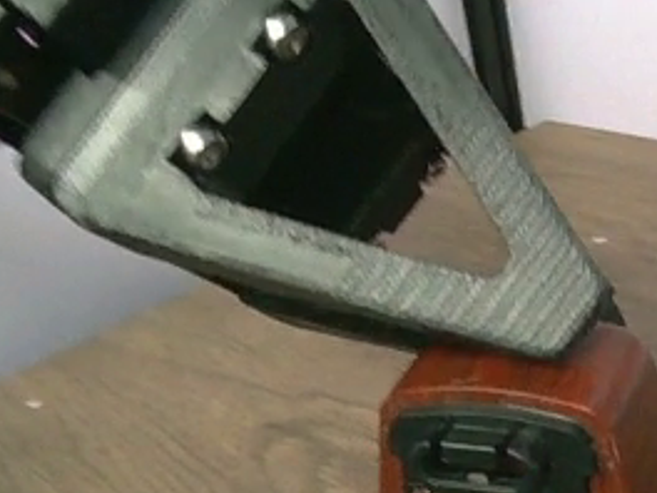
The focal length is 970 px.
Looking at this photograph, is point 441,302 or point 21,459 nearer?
point 441,302

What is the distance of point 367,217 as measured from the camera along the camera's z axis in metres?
0.189

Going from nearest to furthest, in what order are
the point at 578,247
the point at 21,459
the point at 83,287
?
the point at 578,247, the point at 21,459, the point at 83,287

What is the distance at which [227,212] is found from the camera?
15.3cm

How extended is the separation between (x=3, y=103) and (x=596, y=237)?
52.8 cm

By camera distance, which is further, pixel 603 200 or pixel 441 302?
pixel 603 200

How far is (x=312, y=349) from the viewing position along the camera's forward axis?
0.591 m

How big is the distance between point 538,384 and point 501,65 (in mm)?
781

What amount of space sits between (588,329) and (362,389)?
0.397 m

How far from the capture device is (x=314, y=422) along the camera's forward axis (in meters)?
0.517

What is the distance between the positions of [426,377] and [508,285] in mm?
20

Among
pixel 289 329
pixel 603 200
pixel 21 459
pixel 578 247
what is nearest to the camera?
pixel 578 247

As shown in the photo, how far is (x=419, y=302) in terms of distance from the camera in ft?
0.483

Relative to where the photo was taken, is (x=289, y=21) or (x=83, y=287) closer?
(x=289, y=21)

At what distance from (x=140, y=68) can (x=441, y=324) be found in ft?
0.194

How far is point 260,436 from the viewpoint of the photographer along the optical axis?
51.8 centimetres

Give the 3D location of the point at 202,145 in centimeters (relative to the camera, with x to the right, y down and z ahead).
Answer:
(-1.8, -1.5, 15.5)

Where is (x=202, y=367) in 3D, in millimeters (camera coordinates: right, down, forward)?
(-74, 74, 606)

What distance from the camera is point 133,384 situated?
1.993 feet

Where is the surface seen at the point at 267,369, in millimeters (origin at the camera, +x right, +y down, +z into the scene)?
(-35, 73, 582)

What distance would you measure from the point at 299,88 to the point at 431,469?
6.3 centimetres

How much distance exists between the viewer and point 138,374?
61.7 centimetres

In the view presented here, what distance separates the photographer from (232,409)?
21.65 inches
